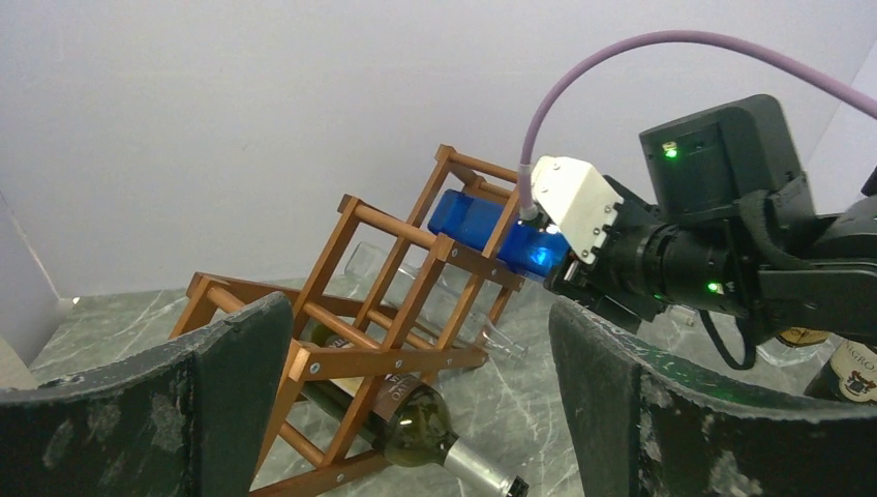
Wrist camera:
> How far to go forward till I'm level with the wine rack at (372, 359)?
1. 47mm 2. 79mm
2.
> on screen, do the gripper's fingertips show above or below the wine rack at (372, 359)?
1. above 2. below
1.
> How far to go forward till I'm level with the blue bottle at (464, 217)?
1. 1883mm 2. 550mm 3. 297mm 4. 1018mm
3.
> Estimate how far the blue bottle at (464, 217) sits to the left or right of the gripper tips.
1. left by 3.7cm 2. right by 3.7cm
2.
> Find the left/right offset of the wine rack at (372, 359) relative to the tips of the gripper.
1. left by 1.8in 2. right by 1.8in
1.
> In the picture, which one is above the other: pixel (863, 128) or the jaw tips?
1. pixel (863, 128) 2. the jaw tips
1.
